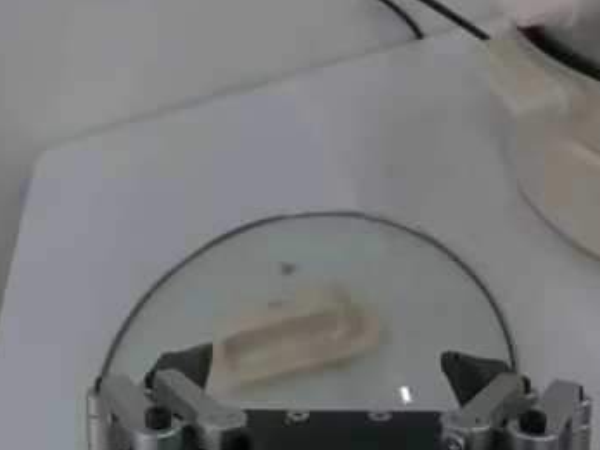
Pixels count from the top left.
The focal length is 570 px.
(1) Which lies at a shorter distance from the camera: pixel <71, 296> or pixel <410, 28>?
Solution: pixel <71, 296>
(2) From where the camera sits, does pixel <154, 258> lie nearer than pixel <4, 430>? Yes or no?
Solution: No.
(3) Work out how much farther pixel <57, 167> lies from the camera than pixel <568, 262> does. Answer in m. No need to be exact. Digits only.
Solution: 0.20
